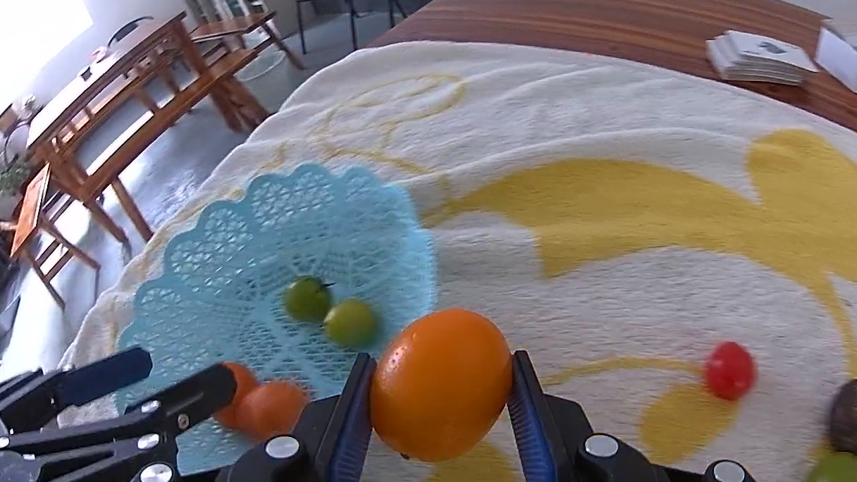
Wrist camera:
- Printed on a clear overhead transparency and flipped over, which side of the small red tomato seen at 729,368 would the small orange fruit seen at 444,378 show up on, right or left?
= right
- In standard pixel coordinates, does the small orange fruit seen at 444,378 have a smaller x-coordinate than the small red tomato seen at 729,368?
= yes
- Suppose a lens blur is added that grows stronger with distance from the camera. Which of the small red tomato seen at 729,368 or the small orange fruit seen at 444,378 would be less blurred?
= the small orange fruit
- By the rule that equal-sized things look smaller with distance, which of two equal-sized objects at these positions would seem largest, the small red tomato seen at 729,368 or the small orange fruit seen at 444,378?
= the small orange fruit
